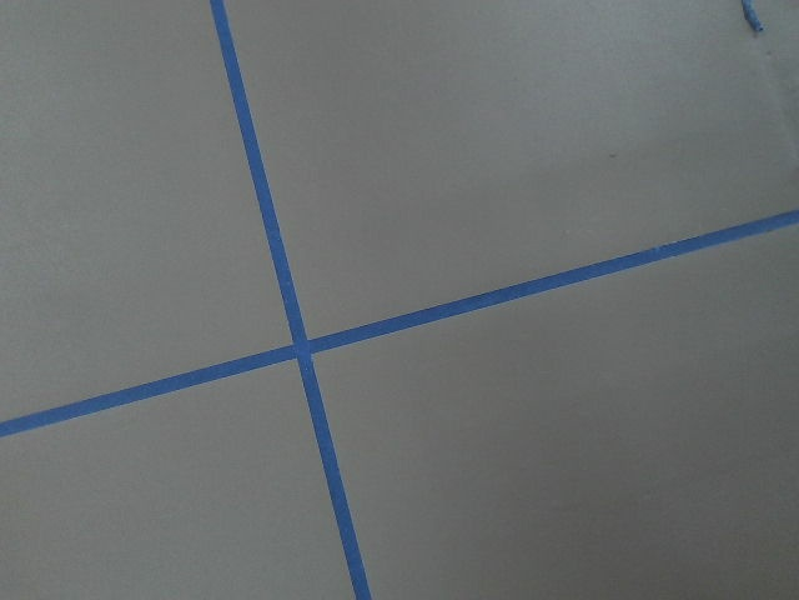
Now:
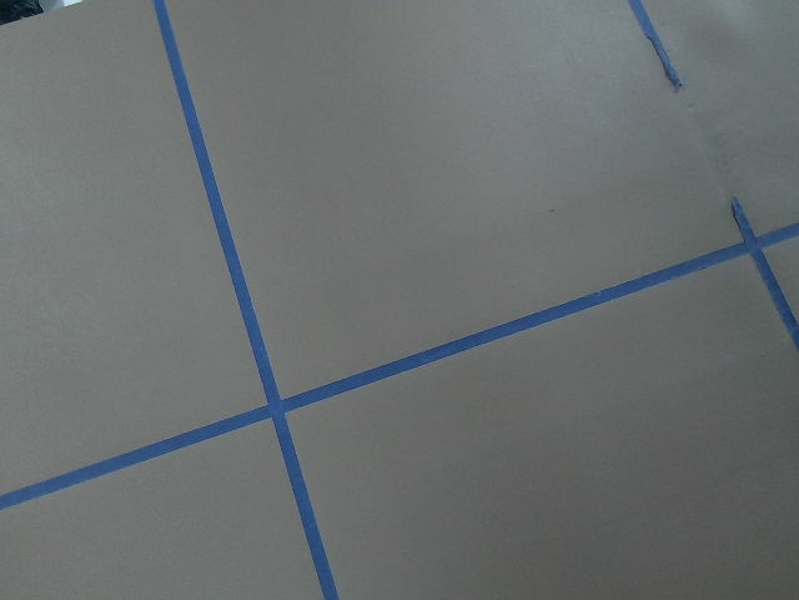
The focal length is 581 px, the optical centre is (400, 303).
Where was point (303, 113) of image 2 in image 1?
[347, 28]
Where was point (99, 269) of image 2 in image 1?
[113, 185]
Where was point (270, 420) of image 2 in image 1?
[295, 361]
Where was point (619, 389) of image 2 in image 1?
[671, 352]
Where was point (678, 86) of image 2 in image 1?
[758, 31]
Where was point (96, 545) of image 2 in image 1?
[101, 482]
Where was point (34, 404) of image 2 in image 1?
[37, 327]
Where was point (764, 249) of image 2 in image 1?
out of view
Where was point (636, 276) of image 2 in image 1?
[697, 234]
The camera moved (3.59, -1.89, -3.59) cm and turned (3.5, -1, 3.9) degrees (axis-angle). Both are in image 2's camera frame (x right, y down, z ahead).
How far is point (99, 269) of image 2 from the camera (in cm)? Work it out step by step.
In image 1: (113, 185)
Lens distortion: small
Without the rotation = (113, 185) rotated by (-3.5, 1, -3.9) degrees = (122, 241)
Shift in y = 241 - 269 = -28 px
Pixels from centre = 241 - 303 = -62 px
Depth = (focal length * move down - pixels from centre * move ahead) / shift = (581 * (-1.89) - (-62) * (-3.59)) / (-28) = (-1098.09 - 222.58) / (-28) = -1320.67 / (-28) = 47.2 cm
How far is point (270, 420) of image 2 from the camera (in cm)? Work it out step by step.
In image 1: (295, 361)
Lens distortion: small
Without the rotation = (295, 361) rotated by (-3.5, 1, -3.9) degrees = (310, 404)
Shift in x = 310 - 270 = 40 px
Pixels from centre = 310 - 400 = -90 px
Depth = (focal length * move right - pixels from centre * move ahead) / shift = (581 * 3.59 - (-90) * (-3.59)) / 40 = (2085.79 - 323.1) / 40 = 1762.69 / 40 = 44.1 cm
